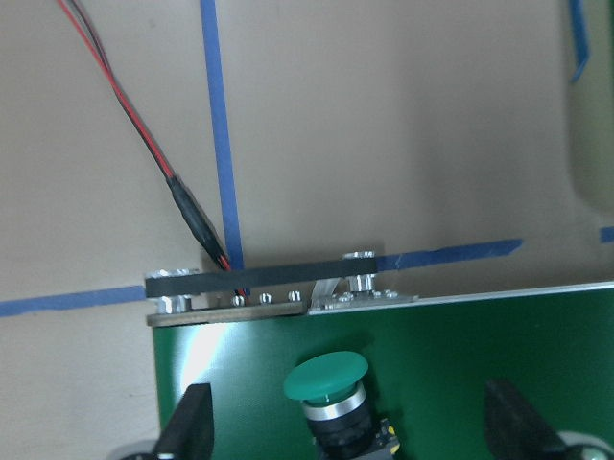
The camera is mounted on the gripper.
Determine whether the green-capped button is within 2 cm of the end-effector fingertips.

No.

